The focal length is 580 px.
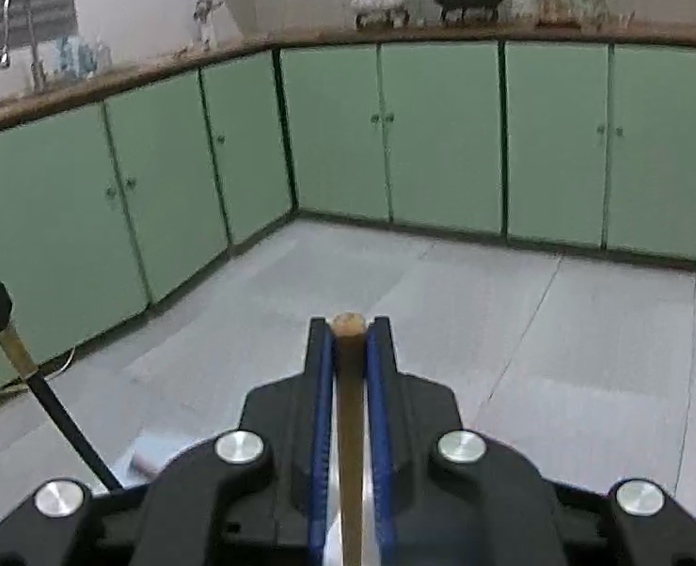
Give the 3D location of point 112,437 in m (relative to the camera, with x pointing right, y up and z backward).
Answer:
(-0.598, -0.414, -1.363)

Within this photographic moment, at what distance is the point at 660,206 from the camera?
1.671 meters

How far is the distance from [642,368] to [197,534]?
1.537 meters

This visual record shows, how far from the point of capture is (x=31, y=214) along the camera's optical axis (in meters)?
1.428

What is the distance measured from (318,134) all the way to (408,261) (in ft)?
2.128

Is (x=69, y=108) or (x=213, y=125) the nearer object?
(x=69, y=108)

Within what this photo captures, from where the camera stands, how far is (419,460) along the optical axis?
85 millimetres

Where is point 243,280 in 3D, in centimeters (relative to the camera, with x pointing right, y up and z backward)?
(-37.7, 0.5, -206.2)

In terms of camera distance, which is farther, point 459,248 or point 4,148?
point 459,248

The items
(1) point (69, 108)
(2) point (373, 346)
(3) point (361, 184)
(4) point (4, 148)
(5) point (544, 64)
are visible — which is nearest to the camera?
(2) point (373, 346)

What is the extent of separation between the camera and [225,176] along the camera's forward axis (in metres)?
2.077

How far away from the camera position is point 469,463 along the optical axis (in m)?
0.080

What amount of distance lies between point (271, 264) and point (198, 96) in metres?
0.677

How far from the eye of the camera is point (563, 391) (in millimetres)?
1351

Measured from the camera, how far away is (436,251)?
6.908ft

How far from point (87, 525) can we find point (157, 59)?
7.722 ft

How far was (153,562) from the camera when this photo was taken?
62mm

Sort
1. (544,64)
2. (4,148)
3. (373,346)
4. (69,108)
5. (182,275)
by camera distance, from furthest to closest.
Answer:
(182,275) > (544,64) > (69,108) > (4,148) > (373,346)

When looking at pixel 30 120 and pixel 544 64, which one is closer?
pixel 30 120

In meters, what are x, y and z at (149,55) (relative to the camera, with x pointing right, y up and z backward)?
(-0.868, 0.963, -2.244)

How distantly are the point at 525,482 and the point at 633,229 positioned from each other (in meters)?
1.934

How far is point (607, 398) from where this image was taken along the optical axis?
1.303 metres

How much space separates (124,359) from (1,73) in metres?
1.121
